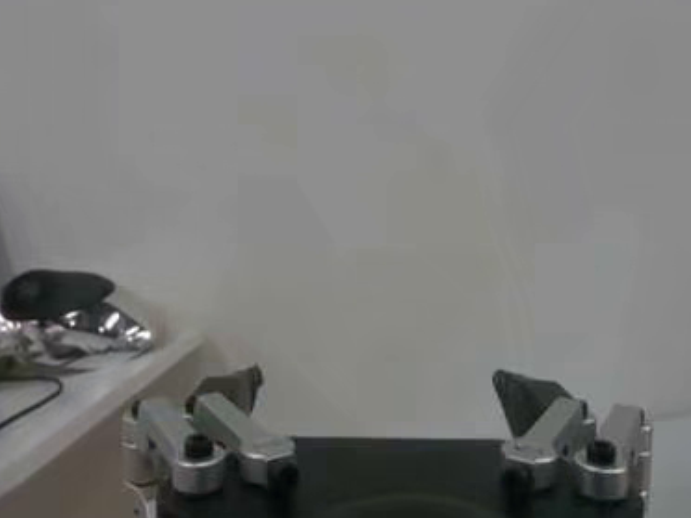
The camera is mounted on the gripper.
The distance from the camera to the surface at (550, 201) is 64 cm.
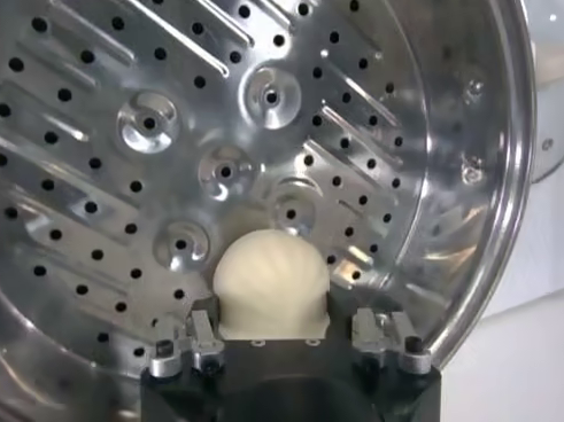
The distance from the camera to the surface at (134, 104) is 20 cm.
